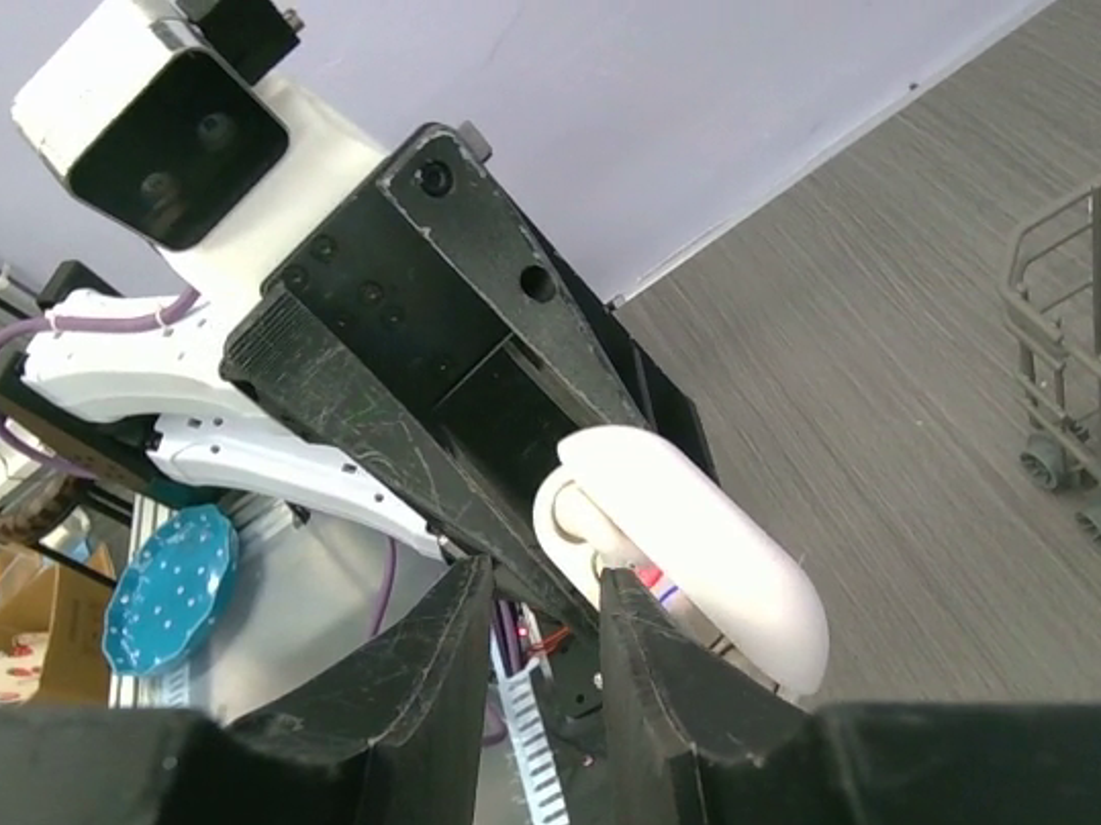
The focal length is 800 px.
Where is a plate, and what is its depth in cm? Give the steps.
Pixel: (170, 595)
Edges: (128, 675), (216, 508)
Span in the image = sqrt((216 - 128)^2 + (675 - 508)^2) = 189 px
Real span ≈ 19.2 cm
Depth = focal length * real span / span in the image = 800 * 19.2 / 189 = 81.3 cm
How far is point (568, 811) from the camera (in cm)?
51.0
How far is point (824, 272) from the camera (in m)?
0.611
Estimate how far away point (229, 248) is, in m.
0.196
